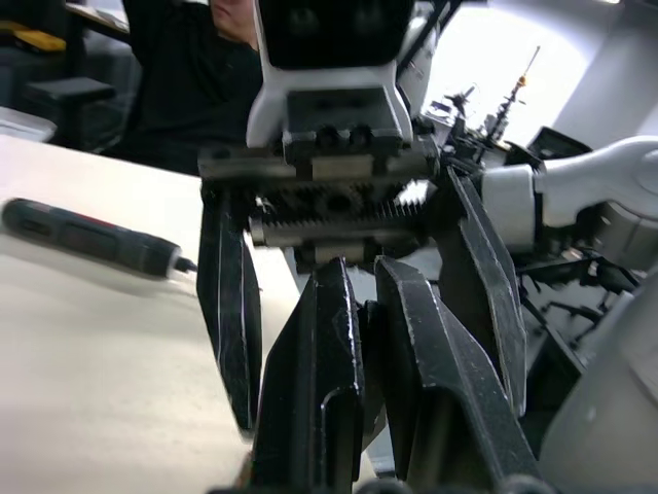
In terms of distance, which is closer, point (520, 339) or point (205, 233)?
point (520, 339)

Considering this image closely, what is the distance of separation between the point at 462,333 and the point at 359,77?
0.097m

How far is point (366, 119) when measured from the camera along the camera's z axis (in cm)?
12.3

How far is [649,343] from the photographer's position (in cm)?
23.9

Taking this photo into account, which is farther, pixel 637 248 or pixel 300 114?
pixel 637 248

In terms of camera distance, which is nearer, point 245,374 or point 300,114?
point 245,374

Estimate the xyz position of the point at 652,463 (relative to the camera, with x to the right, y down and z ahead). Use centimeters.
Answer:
(19.4, 13.0, 23.7)

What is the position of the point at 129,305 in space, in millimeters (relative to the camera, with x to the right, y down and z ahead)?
(-184, 57, 380)

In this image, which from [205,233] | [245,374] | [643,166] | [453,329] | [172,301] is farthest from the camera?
[172,301]

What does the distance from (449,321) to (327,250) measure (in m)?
0.078

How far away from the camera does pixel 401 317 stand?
6.9 cm

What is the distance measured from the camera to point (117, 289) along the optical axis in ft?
1.284

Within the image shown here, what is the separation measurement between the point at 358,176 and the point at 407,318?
6.5 centimetres

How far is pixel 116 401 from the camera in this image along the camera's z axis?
294mm

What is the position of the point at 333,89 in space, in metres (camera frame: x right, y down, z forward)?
(0.003, -0.051, 0.133)

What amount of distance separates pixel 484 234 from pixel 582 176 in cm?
20.2

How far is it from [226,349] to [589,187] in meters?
0.266

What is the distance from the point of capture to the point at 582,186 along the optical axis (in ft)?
0.867

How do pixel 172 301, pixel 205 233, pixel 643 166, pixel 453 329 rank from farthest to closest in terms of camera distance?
pixel 172 301, pixel 643 166, pixel 205 233, pixel 453 329

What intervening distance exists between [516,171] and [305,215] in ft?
0.713

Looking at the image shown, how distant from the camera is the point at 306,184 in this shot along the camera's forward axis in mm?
127

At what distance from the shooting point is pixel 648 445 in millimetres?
239

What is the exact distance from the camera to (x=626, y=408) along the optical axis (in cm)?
24.8
